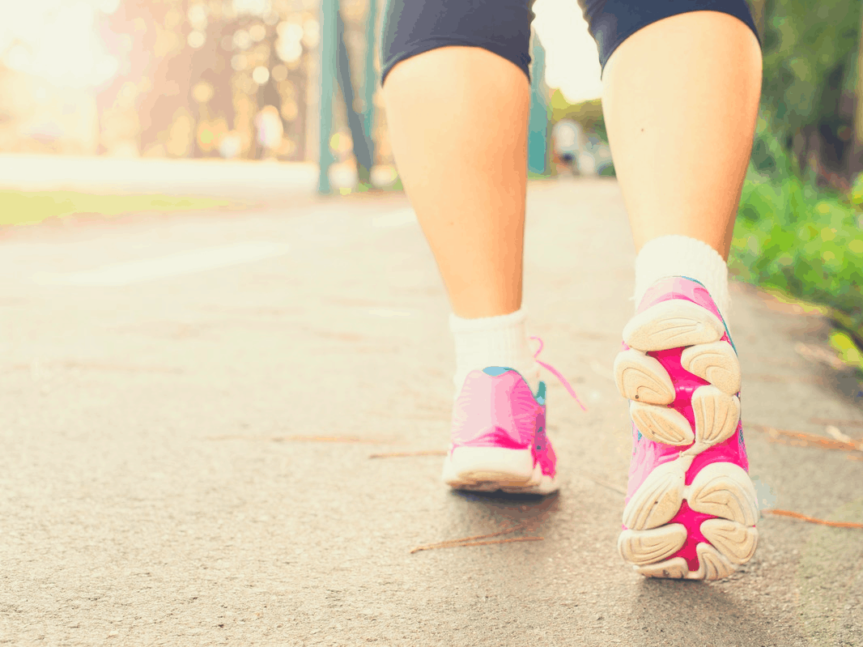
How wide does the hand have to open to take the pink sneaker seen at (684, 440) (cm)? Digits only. 7.9
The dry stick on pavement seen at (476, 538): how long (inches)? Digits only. 4.3
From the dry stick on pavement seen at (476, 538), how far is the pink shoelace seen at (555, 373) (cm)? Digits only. 19.9
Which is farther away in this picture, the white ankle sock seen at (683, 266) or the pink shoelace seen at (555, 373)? pink shoelace
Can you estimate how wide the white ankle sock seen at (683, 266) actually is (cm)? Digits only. 7.5
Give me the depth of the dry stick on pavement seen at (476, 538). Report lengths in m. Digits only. 1.132
